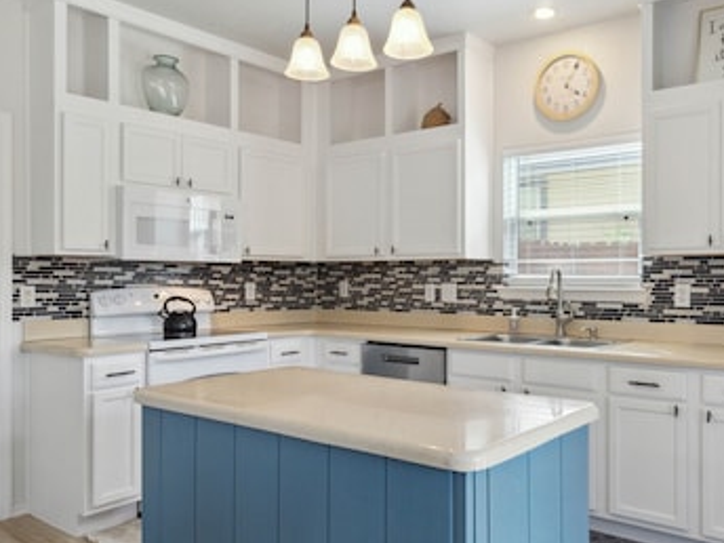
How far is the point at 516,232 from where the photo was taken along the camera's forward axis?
4.16 m

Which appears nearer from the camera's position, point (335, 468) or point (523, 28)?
point (335, 468)

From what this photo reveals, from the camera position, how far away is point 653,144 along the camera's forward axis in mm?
3207

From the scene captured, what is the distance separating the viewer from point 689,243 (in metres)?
3.08

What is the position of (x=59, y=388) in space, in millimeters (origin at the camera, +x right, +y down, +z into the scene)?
(-1495, 594, 3483)

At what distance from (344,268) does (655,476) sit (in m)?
2.90

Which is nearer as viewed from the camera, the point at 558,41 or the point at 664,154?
the point at 664,154

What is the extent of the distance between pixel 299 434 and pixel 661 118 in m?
2.58

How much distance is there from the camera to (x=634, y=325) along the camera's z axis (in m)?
3.51

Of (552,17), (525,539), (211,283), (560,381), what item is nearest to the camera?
(525,539)

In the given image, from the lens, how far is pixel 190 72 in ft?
14.7

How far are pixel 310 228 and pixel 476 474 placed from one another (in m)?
3.60

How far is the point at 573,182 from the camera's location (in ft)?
12.7

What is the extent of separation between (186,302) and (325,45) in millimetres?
1881

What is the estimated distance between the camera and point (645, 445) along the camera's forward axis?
286cm

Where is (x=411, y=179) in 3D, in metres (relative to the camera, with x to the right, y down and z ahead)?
(0.34, -0.59, 4.30)

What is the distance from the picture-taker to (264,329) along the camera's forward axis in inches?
191

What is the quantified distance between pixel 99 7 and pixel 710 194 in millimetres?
3293

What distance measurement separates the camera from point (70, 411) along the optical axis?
11.2ft

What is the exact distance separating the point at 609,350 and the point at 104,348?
246 centimetres

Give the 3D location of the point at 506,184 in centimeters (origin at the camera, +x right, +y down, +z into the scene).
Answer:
(93, -55, 416)

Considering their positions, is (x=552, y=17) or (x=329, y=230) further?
(x=329, y=230)

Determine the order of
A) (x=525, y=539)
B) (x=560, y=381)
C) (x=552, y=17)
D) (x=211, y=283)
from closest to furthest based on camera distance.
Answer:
(x=525, y=539), (x=560, y=381), (x=552, y=17), (x=211, y=283)
